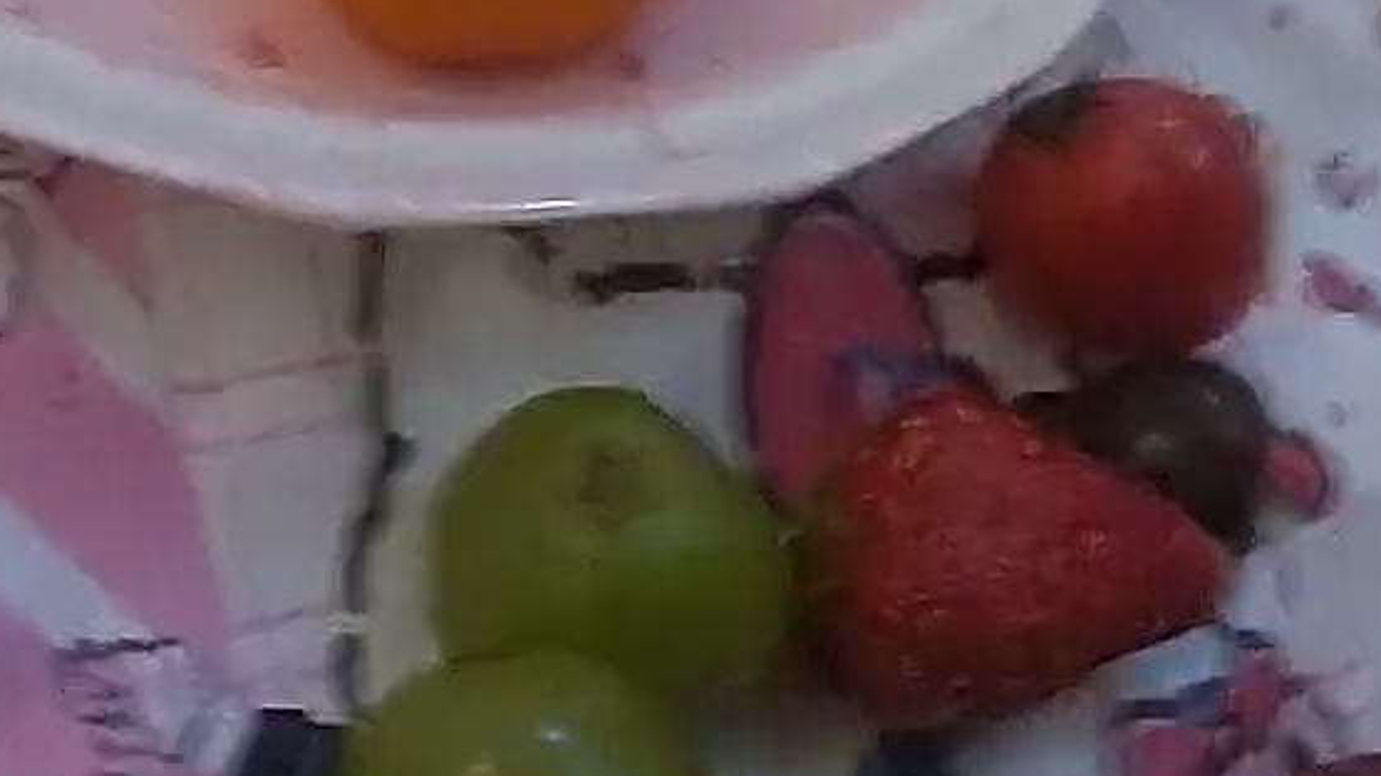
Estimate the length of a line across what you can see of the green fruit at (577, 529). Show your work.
Physical size ≈ 3.1 cm
Opposite edges: (434, 503), (788, 568)
Apparent size = √((788 − 434)² + (568 − 503)²) = 360 px
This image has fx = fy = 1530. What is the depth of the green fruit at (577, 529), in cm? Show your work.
Distance from the camera = focal length × physical size ÷ apparent size = 1530 × 3.1 ÷ 360 = 13.2 cm
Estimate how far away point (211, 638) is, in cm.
13.7
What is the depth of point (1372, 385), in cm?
16.7
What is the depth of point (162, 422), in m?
0.140
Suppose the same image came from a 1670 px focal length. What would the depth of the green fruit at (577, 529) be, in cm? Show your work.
Distance from the camera = focal length × physical size ÷ apparent size = 1670 × 3.1 ÷ 360 = 14.4 cm
